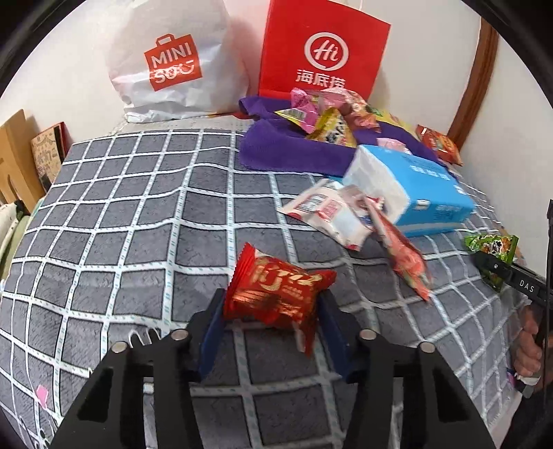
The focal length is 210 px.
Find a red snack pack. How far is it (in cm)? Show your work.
Position in the image: (271, 290)
Edges: (230, 283), (315, 311)
Apparent size = √((315 - 230)² + (311 - 283)²) = 89 px
Actual size ≈ 4.6 cm
Depth = focal length × actual size / apparent size = 210 × 4.6 / 89 = 10.9 cm
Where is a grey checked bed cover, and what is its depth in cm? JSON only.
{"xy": [144, 222], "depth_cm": 14.9}
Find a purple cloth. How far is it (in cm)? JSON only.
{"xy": [273, 144], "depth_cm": 19.9}
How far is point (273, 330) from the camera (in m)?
0.11
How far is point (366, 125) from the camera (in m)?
0.23
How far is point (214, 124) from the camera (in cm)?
28.9
